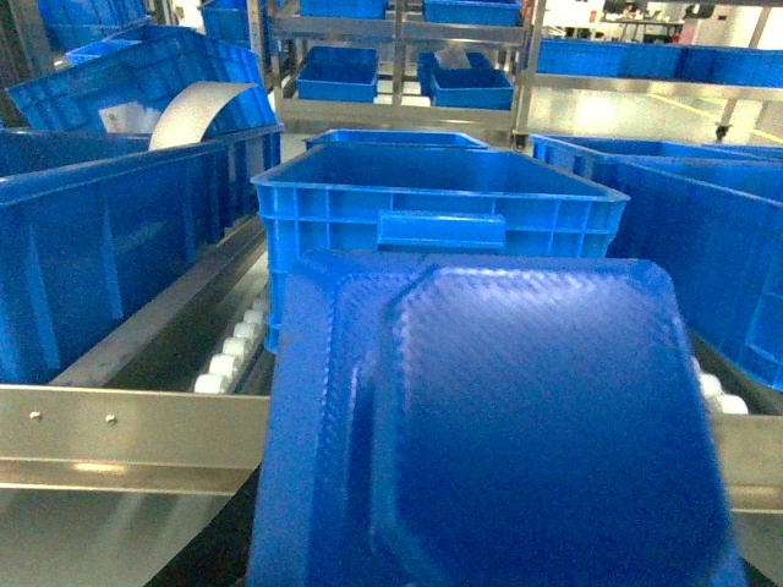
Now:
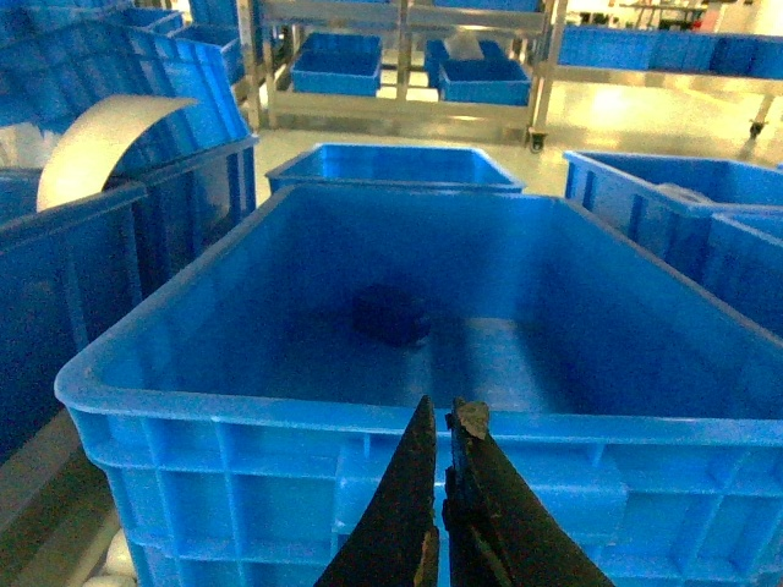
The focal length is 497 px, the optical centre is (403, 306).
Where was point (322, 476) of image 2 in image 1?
[371, 222]
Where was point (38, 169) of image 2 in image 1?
[145, 133]
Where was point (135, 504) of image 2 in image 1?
[280, 247]
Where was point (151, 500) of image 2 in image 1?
[289, 243]
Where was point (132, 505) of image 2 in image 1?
[279, 248]
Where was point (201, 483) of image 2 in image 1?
[314, 230]
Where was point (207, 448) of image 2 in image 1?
[319, 209]
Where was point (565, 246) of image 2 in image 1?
[515, 181]
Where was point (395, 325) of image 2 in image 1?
hidden
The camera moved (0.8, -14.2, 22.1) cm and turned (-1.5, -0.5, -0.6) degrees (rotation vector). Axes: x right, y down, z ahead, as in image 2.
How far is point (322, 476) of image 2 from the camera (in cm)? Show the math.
Match in image 1: (371, 222)
Lens distortion: small
Corrected for the turn = (371, 222) rotated by (1.5, 0.5, 0.6) degrees = (376, 208)
Parallax in y = 208 - 476 = -268 px
Pixels from centre = 208 - 306 = -98 px
Depth = (focal length · move down - pixels from centre · move ahead) / parallax = (497 · (-14.2) - (-98) · 22.1) / (-268) = (-7057.4 - (-2165.8)) / (-268) = -4891.6 / (-268) = 18.3 cm
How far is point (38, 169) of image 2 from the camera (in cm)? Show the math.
Match in image 1: (145, 133)
Lens distortion: small
Corrected for the turn = (145, 133) rotated by (1.5, 0.5, 0.6) degrees = (150, 116)
Parallax in x = 150 - 38 = 112 px
Pixels from centre = 150 - 403 = -253 px
Depth = (focal length · move right - pixels from centre · move ahead) / parallax = (497 · 0.8 - (-253) · 22.1) / 112 = (397.6 - (-5591.3)) / 112 = 5988.9 / 112 = 53.5 cm
